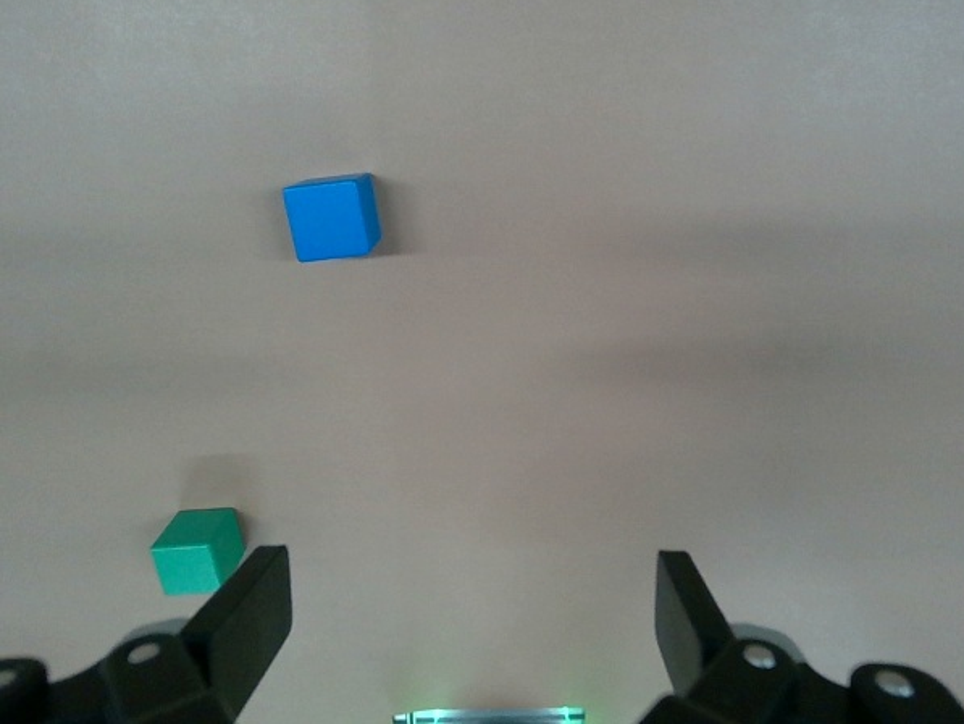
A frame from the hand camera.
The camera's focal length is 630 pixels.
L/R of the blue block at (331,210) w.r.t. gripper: Left
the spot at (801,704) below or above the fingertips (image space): Below
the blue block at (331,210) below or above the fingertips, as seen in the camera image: Above
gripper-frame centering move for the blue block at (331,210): 108 mm left, 113 mm up
